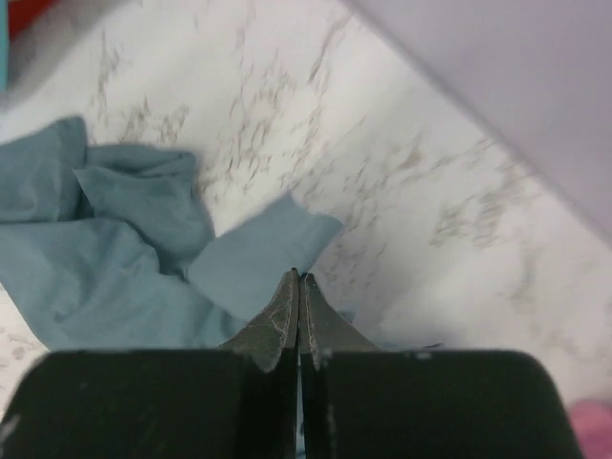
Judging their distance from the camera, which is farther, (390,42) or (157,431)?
(390,42)

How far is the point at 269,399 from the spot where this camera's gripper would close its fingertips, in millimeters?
100

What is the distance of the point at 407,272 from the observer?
0.40m

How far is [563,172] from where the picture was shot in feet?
1.23

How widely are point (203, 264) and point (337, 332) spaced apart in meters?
0.26

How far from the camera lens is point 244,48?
43.4 cm

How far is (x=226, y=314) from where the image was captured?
0.36m

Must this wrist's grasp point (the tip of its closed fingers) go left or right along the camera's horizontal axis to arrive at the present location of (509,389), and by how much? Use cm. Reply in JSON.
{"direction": "right", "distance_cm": 1.9}

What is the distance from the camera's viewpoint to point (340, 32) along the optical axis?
435 mm

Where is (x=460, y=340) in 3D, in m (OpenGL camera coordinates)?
(0.164, -0.116, -0.391)

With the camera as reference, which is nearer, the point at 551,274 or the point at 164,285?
the point at 164,285

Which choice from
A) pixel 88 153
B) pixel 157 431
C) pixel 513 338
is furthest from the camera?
pixel 88 153

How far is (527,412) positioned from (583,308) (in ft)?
1.52

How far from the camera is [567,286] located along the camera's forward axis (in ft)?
1.30

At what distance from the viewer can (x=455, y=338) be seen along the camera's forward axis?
1.285ft

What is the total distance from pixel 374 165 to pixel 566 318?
0.857 ft

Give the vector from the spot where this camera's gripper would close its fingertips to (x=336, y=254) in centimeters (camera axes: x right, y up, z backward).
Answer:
(3.6, -0.6, -25.5)

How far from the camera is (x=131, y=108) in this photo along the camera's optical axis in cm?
42.7

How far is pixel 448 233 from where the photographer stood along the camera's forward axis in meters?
0.41

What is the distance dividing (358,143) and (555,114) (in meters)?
0.19

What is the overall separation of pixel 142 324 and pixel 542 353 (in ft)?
1.35

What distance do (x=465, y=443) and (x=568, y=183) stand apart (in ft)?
1.46

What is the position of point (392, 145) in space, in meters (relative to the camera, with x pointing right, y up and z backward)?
(0.099, 0.095, -0.418)

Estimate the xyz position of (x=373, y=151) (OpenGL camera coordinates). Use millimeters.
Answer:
(77, 88, -418)

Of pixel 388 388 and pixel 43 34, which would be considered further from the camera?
pixel 43 34

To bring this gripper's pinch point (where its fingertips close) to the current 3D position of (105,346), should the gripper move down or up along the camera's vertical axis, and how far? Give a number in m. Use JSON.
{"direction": "down", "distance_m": 0.092}

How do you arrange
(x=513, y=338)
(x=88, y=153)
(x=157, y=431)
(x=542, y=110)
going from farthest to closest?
(x=88, y=153), (x=513, y=338), (x=542, y=110), (x=157, y=431)
